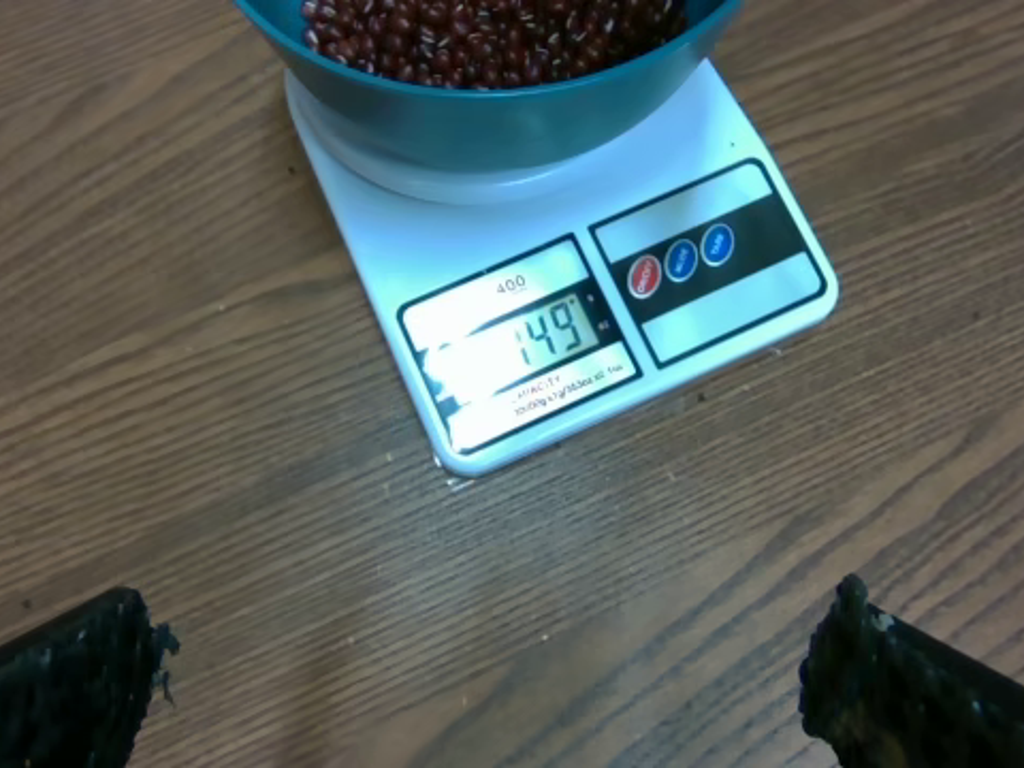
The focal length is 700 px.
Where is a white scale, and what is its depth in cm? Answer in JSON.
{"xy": [574, 280], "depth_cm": 23.8}
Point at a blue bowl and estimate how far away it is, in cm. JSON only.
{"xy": [528, 126], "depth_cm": 18.0}
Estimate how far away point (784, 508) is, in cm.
23.4
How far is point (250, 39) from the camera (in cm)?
29.5
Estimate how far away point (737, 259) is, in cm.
24.1
